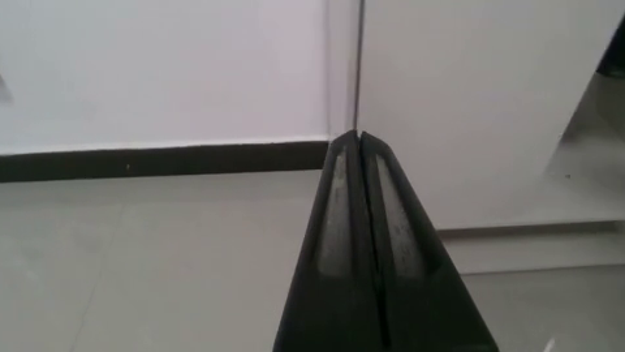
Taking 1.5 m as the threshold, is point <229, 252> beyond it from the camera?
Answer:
no
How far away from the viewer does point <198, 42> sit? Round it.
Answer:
0.57 m.
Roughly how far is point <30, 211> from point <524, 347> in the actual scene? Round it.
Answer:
Somewhere around 0.75 m.
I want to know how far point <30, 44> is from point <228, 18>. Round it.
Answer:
I'd say 0.27 m.
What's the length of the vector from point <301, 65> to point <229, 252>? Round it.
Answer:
~0.29 m
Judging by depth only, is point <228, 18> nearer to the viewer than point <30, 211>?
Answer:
yes
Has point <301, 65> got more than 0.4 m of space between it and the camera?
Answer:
yes
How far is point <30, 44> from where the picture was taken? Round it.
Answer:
I'd say 0.56 m.
